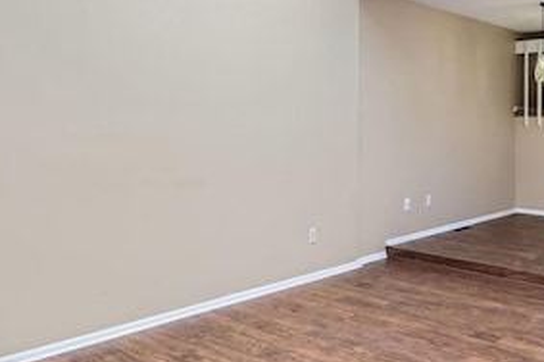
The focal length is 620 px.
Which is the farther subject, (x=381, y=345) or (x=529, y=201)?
(x=529, y=201)

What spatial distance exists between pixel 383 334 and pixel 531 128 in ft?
14.9

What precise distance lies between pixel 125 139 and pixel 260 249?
1397 millimetres

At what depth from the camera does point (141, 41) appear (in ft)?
13.0

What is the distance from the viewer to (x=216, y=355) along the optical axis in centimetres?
368

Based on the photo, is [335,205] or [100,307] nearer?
[100,307]

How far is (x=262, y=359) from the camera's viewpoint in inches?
142

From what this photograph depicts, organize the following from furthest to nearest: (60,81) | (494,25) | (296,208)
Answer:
1. (494,25)
2. (296,208)
3. (60,81)

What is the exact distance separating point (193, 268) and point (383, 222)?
2.13 m

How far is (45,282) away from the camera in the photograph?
12.2 ft

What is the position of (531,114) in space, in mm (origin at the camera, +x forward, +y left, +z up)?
(7344, -3180, 810)

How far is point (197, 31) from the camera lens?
422 cm

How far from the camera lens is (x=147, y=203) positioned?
13.4 ft

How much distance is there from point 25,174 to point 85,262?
25.3 inches

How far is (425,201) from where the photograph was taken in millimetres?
6242

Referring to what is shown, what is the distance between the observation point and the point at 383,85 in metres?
5.57

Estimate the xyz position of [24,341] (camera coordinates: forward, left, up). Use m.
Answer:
(3.68, 1.34, -0.85)

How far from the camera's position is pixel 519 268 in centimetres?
500

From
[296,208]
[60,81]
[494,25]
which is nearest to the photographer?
[60,81]

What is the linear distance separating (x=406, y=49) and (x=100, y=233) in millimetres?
3367

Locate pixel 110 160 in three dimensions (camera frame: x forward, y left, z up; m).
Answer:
(3.88, 0.97, 0.14)

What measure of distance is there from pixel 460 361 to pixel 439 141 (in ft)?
10.5

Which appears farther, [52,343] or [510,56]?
[510,56]
